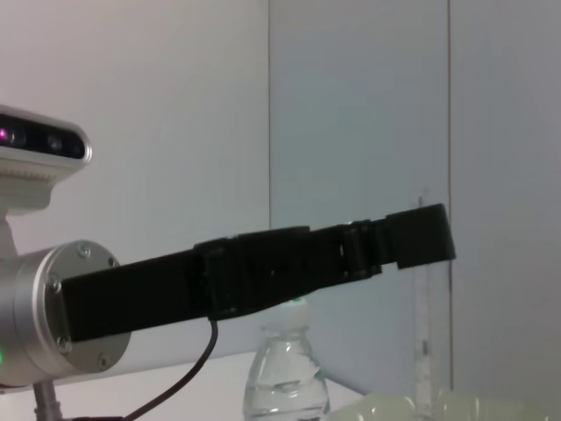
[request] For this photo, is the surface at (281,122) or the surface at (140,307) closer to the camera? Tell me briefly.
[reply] The nearer one is the surface at (140,307).
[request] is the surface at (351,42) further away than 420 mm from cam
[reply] Yes
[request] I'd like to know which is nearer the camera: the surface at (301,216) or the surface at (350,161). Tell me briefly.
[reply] The surface at (350,161), by the look of it.
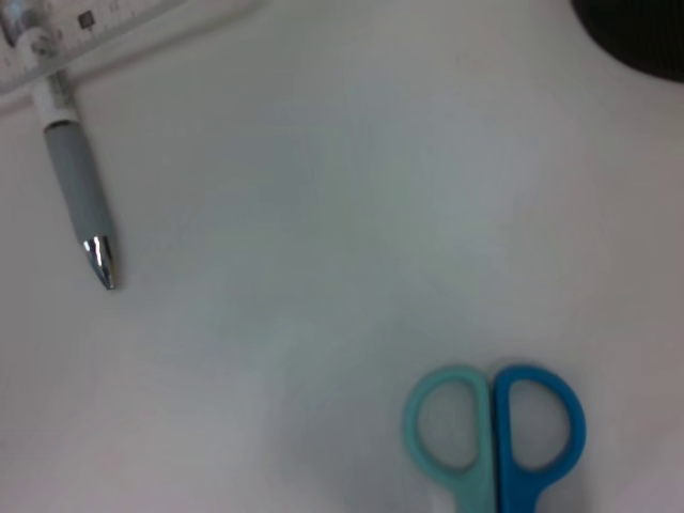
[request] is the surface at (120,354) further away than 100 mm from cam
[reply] Yes
